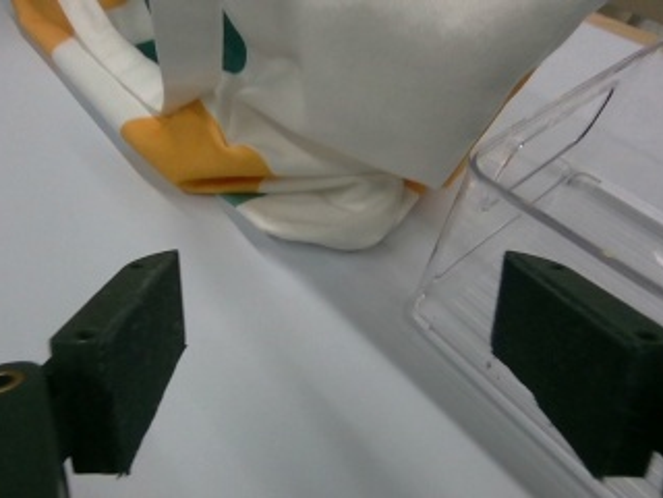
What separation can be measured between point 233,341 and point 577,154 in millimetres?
231

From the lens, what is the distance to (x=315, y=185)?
0.643 feet

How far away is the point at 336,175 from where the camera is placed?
18.9 cm

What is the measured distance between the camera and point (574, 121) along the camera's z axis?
301 millimetres

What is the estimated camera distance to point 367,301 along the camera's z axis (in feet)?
0.624

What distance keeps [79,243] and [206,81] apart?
0.091 metres

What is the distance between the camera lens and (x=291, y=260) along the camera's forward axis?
200mm

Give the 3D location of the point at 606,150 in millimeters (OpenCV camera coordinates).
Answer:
(166, -60, 284)

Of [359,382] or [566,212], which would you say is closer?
[359,382]

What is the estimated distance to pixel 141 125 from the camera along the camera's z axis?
212mm

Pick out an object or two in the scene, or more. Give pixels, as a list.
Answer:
- tray [608,250]

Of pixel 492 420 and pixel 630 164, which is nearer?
pixel 492 420

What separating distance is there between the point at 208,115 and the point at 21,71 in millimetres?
158

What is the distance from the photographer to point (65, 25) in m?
0.283

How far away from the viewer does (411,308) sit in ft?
0.622

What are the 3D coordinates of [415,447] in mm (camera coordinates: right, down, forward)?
(28, 68, 155)

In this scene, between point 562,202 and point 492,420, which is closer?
point 492,420

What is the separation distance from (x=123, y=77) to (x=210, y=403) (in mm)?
180
